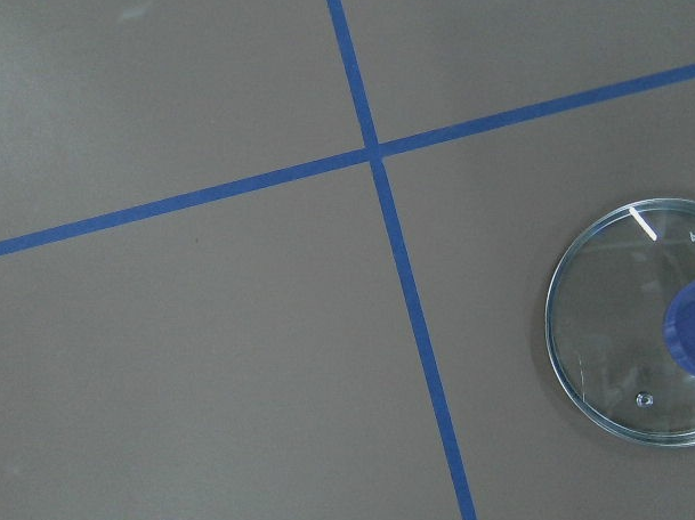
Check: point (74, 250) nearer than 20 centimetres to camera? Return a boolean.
False

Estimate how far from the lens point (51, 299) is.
38.0 centimetres

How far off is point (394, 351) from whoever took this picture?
38.0 centimetres

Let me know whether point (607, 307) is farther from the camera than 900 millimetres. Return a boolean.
False

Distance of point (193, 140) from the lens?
38.4 centimetres

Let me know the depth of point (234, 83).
38.6 centimetres

